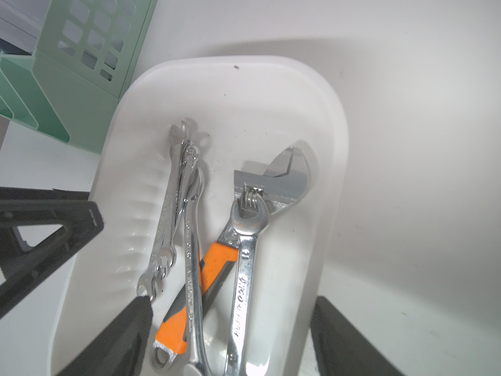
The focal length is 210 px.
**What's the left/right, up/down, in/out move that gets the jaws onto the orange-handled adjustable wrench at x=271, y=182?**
right 0.031 meters; up 0.024 meters; forward 0.071 meters

